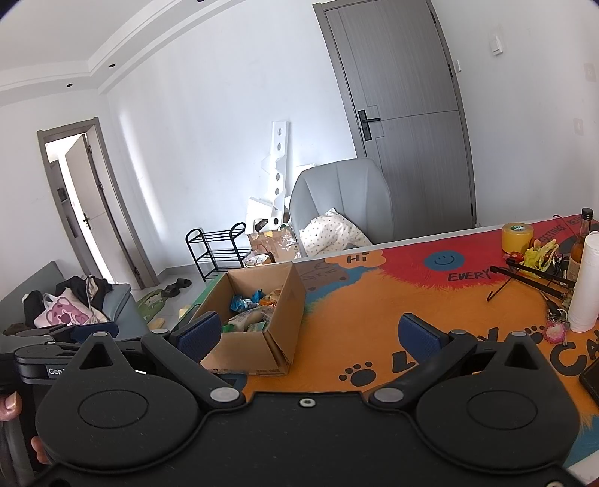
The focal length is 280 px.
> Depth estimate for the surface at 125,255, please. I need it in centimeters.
273.5 cm
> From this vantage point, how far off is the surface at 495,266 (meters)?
0.467 m
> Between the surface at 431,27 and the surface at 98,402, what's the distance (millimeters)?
2333 mm
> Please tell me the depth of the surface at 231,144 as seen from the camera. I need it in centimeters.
217.0 cm
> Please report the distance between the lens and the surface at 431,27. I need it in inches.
55.7 in
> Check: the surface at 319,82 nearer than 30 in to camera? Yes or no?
no
